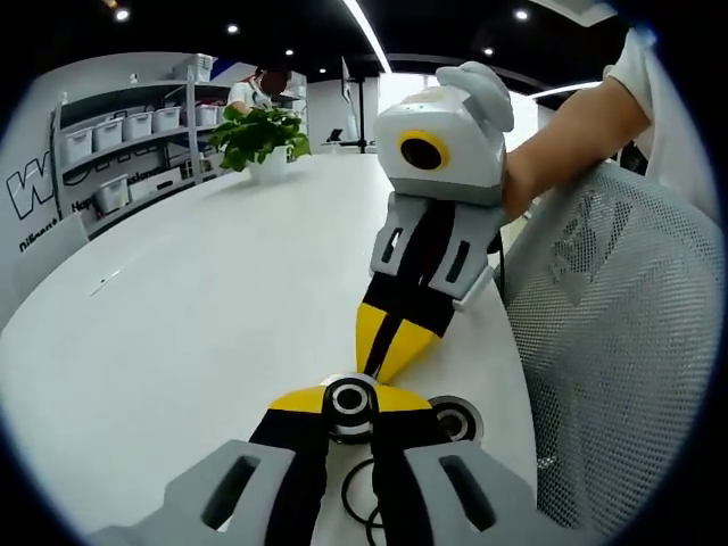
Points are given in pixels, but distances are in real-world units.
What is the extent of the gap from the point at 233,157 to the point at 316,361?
775 mm

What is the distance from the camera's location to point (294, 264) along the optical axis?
283 millimetres

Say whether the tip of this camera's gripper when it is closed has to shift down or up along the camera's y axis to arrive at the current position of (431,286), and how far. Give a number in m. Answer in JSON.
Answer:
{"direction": "up", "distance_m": 0.054}

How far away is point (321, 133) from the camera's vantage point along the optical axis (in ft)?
15.345

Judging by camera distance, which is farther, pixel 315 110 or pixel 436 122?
pixel 315 110

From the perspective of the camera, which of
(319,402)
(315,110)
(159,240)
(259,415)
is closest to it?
(319,402)

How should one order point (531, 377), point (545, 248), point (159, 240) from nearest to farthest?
point (531, 377) → point (545, 248) → point (159, 240)

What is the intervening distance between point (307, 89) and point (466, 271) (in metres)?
6.055

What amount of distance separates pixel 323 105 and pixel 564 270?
576.3 centimetres

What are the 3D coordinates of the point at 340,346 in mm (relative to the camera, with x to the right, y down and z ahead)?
(-14, 52, 178)

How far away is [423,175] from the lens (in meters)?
0.128

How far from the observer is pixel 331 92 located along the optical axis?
13.701 feet

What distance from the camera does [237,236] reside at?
366 millimetres

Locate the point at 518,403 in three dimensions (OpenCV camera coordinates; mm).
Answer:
(111, 88, 124)

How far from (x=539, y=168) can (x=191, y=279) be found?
41.2cm

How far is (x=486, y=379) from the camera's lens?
14.6 centimetres

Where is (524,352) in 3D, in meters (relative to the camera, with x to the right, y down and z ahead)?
(0.155, 0.070, 0.179)

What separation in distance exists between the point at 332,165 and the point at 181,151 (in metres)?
2.254

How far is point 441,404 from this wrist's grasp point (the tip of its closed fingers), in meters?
0.044

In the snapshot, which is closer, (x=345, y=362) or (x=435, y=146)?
(x=435, y=146)

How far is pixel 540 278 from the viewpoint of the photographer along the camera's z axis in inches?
7.67

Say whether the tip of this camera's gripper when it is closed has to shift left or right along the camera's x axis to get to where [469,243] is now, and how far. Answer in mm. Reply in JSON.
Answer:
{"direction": "right", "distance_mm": 62}

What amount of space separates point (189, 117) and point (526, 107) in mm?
5856

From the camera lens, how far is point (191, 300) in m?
0.221

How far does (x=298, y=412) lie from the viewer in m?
0.082

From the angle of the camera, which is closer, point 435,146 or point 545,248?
point 435,146

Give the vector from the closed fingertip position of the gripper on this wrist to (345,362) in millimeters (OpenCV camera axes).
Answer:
(-14, 2, 50)
